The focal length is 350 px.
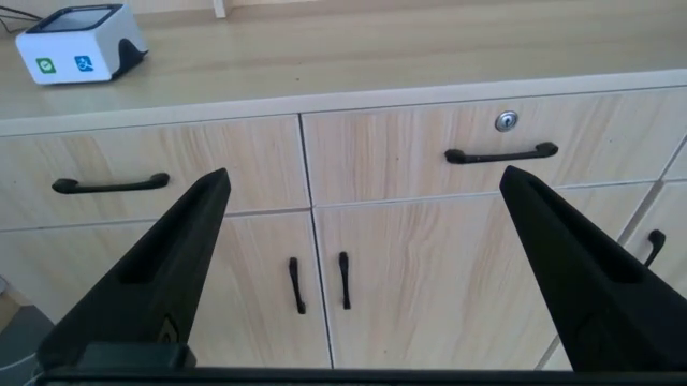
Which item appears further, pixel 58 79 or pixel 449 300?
pixel 449 300

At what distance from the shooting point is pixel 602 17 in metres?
0.45

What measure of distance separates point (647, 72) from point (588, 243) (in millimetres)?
376

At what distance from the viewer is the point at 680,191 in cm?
46.1

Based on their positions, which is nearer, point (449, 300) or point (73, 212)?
point (73, 212)

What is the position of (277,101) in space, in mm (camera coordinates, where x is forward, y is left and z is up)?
(329, 61, 86)

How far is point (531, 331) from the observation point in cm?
66.8

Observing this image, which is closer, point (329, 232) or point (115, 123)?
point (115, 123)

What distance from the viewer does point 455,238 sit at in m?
0.48

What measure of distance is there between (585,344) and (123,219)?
46.1 cm

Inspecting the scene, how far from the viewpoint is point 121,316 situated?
0.07m

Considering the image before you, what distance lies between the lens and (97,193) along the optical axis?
38.6 cm

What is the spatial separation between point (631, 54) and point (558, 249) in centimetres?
41.8

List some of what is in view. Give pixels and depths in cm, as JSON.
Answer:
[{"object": "drawers", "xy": [150, 177], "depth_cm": 37.4}]

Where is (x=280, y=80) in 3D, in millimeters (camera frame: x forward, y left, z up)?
(355, 62, 113)

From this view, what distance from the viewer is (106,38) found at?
382 mm

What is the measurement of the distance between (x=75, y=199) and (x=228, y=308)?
0.887 ft

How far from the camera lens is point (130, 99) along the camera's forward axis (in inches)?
13.65
